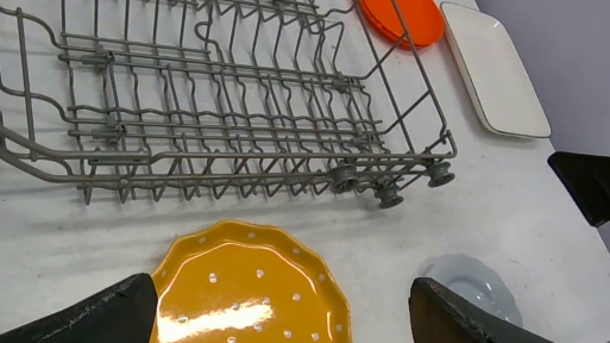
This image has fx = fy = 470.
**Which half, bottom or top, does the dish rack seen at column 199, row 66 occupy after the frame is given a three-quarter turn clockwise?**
Bottom.

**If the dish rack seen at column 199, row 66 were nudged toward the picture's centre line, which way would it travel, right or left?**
Right.

